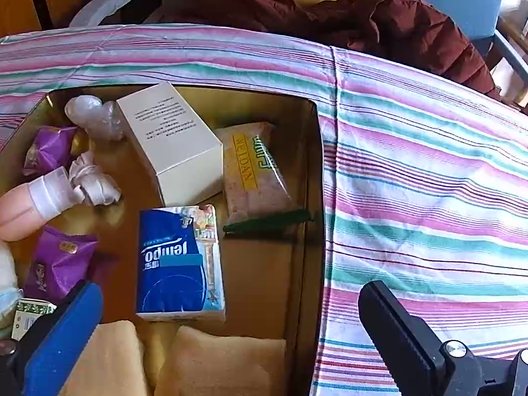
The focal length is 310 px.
Input: Would cropping away the right half of this picture keep the bottle at pixel (22, 211) in view?
Output: Yes.
Input: If something were placed exactly halfway between the bottle at pixel (22, 211) and the blue tissue pack at pixel (180, 283), would it appear to the left of the bottle at pixel (22, 211)?
Output: No.
Input: To get the white box at pixel (180, 152) out of the picture by the shortest sideways route, do I slide it right or left?
Output: Left.
